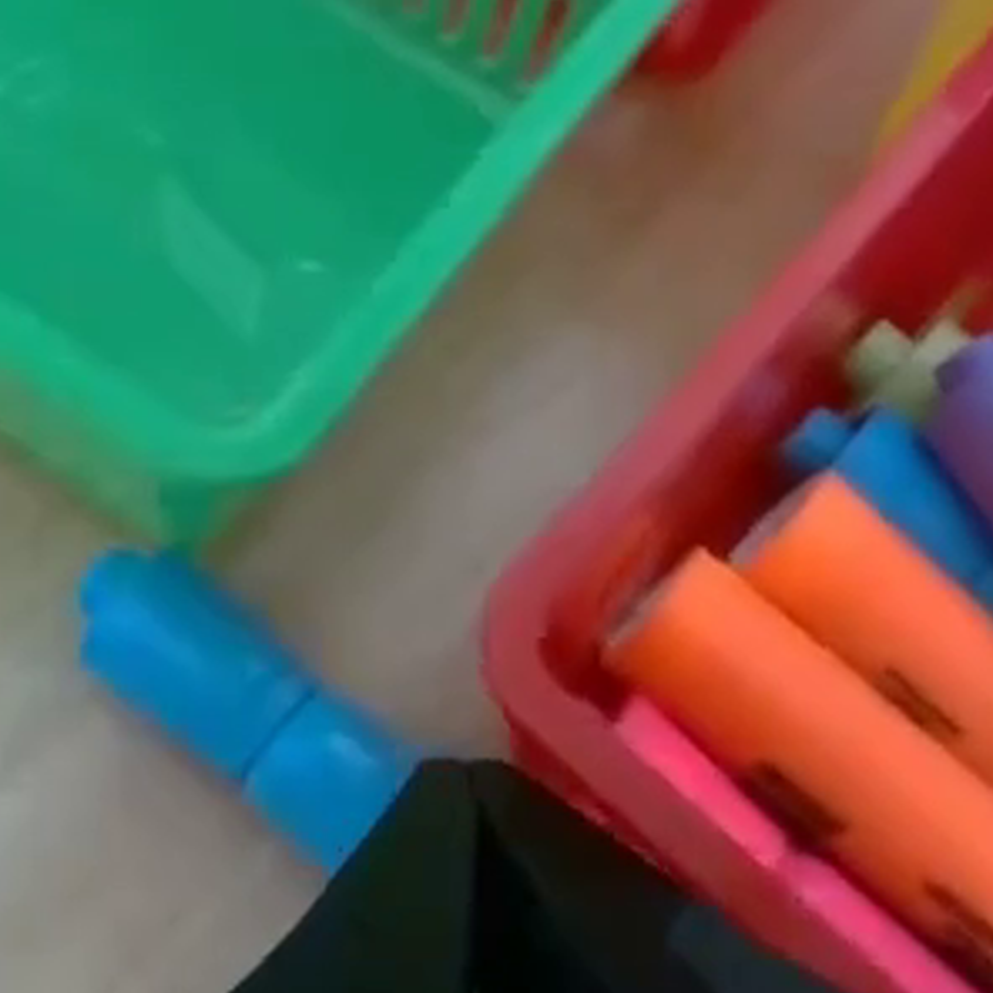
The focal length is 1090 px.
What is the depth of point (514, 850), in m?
0.083
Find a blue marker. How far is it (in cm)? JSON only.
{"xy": [182, 649], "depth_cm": 12.1}
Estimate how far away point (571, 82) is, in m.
0.109
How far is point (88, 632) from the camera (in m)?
0.124
